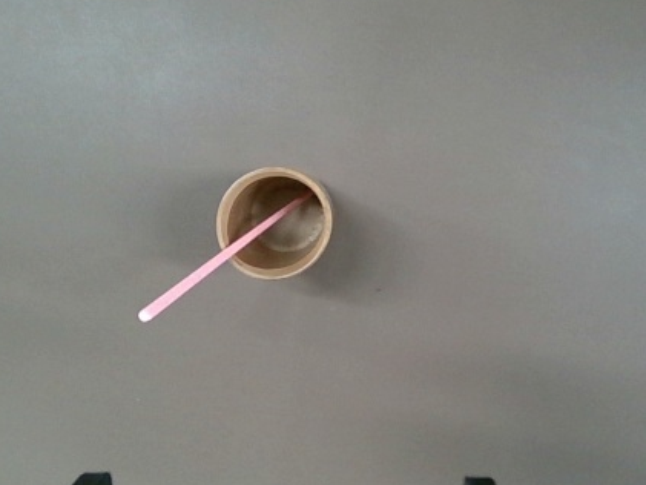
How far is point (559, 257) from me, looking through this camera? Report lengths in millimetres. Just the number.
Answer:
546
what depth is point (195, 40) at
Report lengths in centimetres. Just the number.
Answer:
54.0
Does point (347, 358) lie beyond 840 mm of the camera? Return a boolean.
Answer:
False
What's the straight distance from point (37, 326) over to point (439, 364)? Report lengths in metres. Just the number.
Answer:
0.389
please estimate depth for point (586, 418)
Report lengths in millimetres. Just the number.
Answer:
561
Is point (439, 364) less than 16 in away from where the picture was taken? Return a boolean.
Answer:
False
